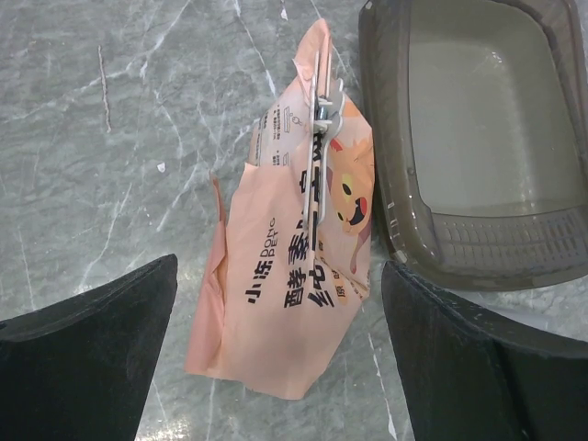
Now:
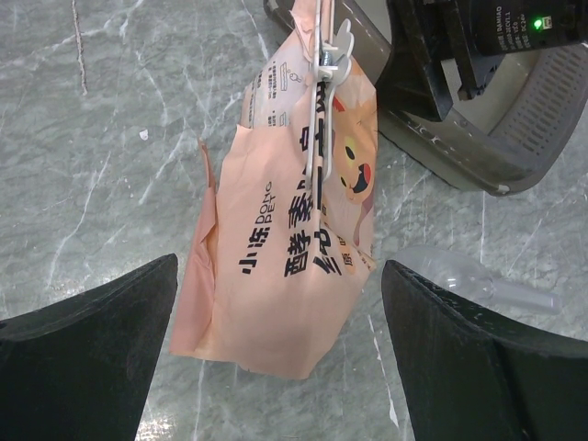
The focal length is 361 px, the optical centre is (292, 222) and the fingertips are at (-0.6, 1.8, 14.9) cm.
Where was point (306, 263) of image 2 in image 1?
[301, 298]
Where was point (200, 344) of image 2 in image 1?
[211, 365]
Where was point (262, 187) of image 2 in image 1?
[266, 223]
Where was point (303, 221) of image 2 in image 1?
[300, 260]
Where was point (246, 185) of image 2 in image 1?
[253, 219]
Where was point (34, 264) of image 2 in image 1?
[64, 286]
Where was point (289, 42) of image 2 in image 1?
[292, 88]
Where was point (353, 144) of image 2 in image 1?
[350, 181]
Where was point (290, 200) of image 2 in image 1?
[290, 238]
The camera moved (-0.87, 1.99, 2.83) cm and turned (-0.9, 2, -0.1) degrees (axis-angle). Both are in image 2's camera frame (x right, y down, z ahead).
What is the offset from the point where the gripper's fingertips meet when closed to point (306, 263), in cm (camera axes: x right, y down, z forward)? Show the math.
In image 1: (301, 298)
Lens distortion: small
Without the rotation = (301, 298) rotated by (0.9, -2, 0.1) degrees = (288, 292)
Shift in y = 292 - 263 = 29 px
Pixels from centre = 292 - 222 = 70 px
Depth = (focal length * move down - pixels from centre * move ahead) / shift = (361 * 1.99 - 70 * 2.83) / 29 = (718.39 - 198.1) / 29 = 520.29 / 29 = 17.9 cm
Right of the camera = (x - centre x) * depth / focal length = (306 - 292) * 17.9 / 361 = 0.7 cm
Down from the camera = (y - centre y) * depth / focal length = (263 - 222) * 17.9 / 361 = 2.0 cm
From the fingertips = (right, down, depth) - fingertips = (0.7, 2.0, 17.9) - (-0.6, 1.8, 14.9) = (1.3, 0.2, 3.0) cm
Between the fingers? no
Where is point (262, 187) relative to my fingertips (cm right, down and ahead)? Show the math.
In image 1: (266, 223)
Lens distortion: small
Without the rotation = (266, 223) rotated by (0.9, -2, 0.1) degrees = (253, 217)
Shift in y = 217 - 187 = 30 px
Pixels from centre = 217 - 222 = -5 px
Depth = (focal length * move down - pixels from centre * move ahead) / shift = (361 * 1.99 - (-5) * 2.83) / 30 = (718.39 - (-14.15)) / 30 = 732.54 / 30 = 24.4 cm
Right of the camera = (x - centre x) * depth / focal length = (262 - 292) * 24.4 / 361 = -2.0 cm
Down from the camera = (y - centre y) * depth / focal length = (187 - 222) * 24.4 / 361 = -2.4 cm
From the fingertips = (right, down, depth) - fingertips = (-2.0, -2.4, 24.4) - (-0.6, 1.8, 14.9) = (-1.4, -4.2, 9.5) cm
Between the fingers? no
